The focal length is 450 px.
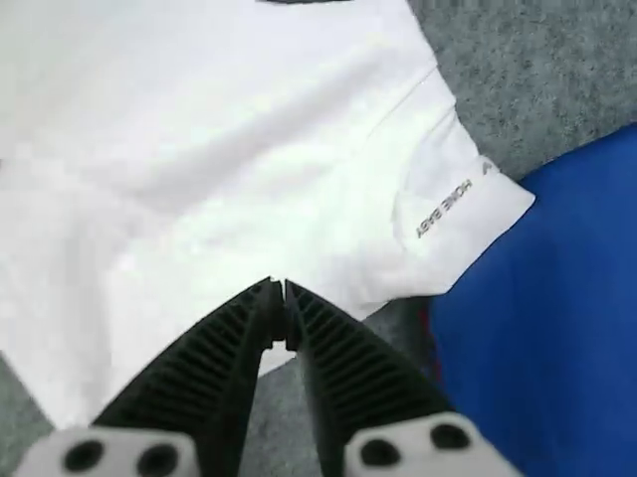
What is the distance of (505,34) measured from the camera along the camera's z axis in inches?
7.71

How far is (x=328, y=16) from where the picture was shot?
0.18 m

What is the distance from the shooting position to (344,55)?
0.612 feet

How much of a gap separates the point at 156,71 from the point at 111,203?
5.6 centimetres

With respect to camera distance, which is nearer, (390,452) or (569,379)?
(390,452)

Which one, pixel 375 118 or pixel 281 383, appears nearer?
pixel 375 118

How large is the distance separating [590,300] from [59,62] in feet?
0.79

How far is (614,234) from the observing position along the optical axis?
0.657 feet

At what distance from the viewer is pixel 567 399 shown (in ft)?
0.70

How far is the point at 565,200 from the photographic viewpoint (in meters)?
0.20

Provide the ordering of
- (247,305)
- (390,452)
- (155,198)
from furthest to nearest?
(155,198)
(247,305)
(390,452)

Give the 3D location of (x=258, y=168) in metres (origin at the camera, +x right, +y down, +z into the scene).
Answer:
(-0.023, -0.028, 0.193)

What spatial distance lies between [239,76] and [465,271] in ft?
0.41

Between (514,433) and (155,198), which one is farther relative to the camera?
(514,433)

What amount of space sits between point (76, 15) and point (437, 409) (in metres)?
0.18

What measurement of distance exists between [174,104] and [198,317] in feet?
0.31

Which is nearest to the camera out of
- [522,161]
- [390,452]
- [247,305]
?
[390,452]

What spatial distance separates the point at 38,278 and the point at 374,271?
0.477 ft

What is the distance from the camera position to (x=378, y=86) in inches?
7.57

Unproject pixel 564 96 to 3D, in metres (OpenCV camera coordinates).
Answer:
(0.116, -0.063, 0.209)

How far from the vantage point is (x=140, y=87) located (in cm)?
17.6

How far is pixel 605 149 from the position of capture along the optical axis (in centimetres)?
20.3

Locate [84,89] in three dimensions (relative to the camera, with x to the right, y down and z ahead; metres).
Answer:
(-0.087, -0.055, 0.173)
